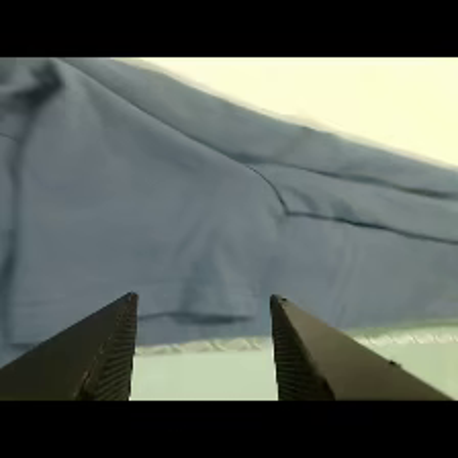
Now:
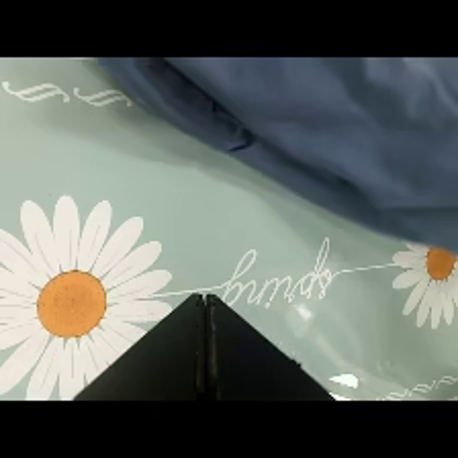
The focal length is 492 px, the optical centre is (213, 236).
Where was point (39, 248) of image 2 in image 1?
out of view
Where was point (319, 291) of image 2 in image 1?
out of view
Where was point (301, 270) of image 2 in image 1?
out of view
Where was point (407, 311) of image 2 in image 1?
out of view
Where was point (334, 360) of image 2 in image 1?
out of view
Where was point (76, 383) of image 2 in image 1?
out of view
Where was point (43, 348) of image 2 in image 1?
out of view
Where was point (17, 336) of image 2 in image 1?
out of view
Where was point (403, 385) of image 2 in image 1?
out of view
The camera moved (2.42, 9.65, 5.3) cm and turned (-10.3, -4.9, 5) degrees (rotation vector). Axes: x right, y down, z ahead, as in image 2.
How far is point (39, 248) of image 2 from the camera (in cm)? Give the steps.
Same point in image 1: out of view, so can't triangulate
Depth ≈ 26.2 cm
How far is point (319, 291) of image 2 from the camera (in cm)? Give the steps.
Same point in image 1: out of view, so can't triangulate
Depth ≈ 36.0 cm
